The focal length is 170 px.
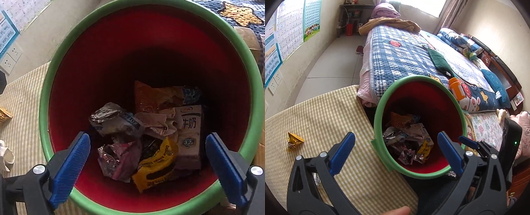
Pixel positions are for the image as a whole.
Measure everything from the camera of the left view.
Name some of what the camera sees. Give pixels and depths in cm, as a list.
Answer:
- blue-white packet [116,120]: 26.6 cm
- yellow wrapper [1,116]: 32.6 cm
- milk carton [189,131]: 24.2 cm
- yellow packet [158,165]: 19.8 cm

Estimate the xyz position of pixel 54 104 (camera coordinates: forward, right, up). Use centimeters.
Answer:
(20.9, -10.1, 0.1)

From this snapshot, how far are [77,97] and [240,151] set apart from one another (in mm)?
220

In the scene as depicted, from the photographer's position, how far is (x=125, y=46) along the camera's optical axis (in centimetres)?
25.5

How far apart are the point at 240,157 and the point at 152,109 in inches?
9.19

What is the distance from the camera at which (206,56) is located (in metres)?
0.208

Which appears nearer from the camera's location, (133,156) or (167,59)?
(133,156)

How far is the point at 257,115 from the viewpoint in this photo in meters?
0.104

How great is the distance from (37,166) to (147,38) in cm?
22.3

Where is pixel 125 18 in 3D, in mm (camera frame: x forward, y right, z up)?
(206, -11, 116)

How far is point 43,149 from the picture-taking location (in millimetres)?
175

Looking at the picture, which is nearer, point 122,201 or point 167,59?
point 122,201

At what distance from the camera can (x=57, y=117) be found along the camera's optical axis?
0.211 metres

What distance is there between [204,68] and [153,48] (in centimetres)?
8.6

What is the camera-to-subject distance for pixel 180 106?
11.57 inches

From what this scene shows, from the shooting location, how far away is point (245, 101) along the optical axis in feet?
0.428

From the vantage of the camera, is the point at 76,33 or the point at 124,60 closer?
the point at 76,33

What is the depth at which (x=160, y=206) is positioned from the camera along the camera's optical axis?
127mm
